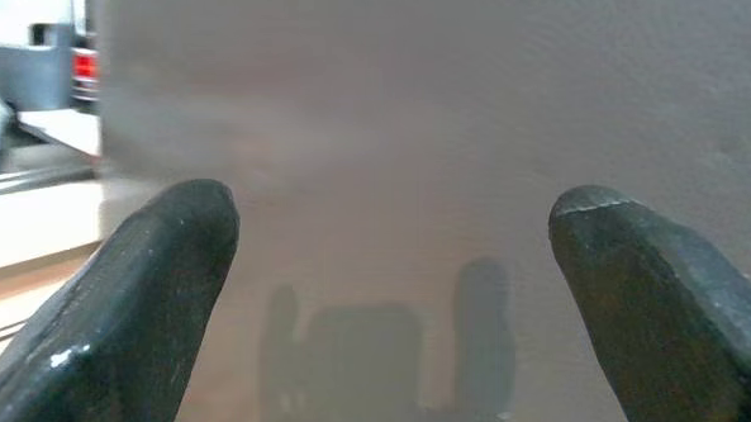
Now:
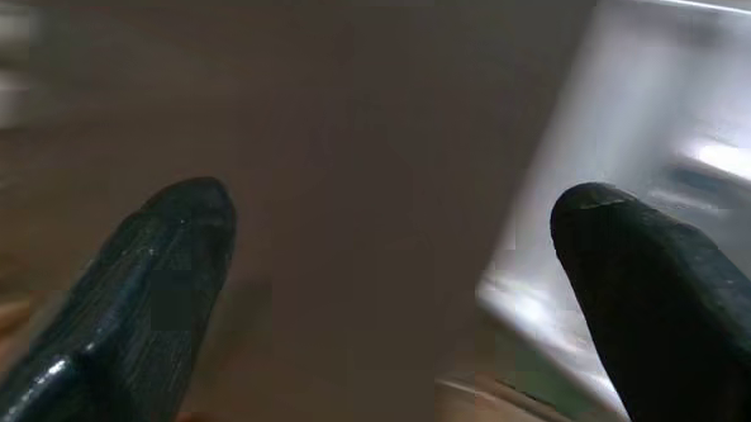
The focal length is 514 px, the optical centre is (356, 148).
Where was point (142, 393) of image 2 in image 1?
on the gripper
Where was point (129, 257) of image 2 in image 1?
on the gripper
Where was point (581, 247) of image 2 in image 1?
on the gripper
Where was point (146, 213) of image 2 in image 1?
on the gripper
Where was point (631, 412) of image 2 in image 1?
on the gripper
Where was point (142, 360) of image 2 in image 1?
on the gripper
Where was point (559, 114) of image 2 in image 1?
out of view
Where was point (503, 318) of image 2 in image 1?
out of view
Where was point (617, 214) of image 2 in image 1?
on the gripper
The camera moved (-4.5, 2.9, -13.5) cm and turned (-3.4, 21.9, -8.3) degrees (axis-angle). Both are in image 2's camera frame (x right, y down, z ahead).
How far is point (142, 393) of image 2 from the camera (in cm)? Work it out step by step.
Same point in image 1: it moves with the camera, so can't triangulate
Estimated depth ~ 6.3 cm
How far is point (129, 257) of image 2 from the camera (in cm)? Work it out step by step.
Same point in image 1: it moves with the camera, so can't triangulate
Estimated depth ~ 6.6 cm
